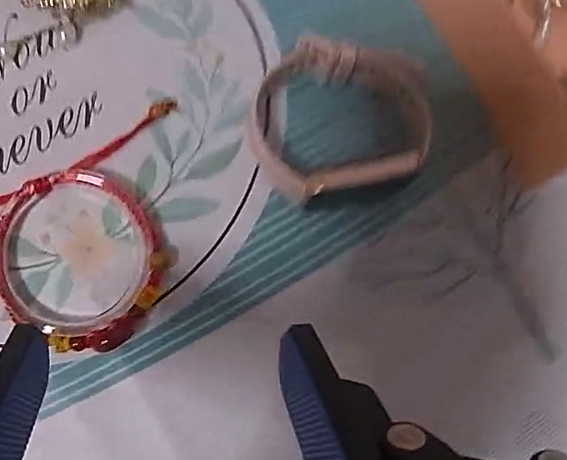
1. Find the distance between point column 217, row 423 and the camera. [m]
About 0.170 m.
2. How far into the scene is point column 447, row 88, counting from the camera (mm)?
About 208 mm.
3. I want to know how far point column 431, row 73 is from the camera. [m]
About 0.209 m from the camera.
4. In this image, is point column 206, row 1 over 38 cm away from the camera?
no
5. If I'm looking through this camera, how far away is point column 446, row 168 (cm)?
Roughly 20.1 cm.
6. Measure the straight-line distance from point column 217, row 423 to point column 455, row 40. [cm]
I get 17.5 cm.
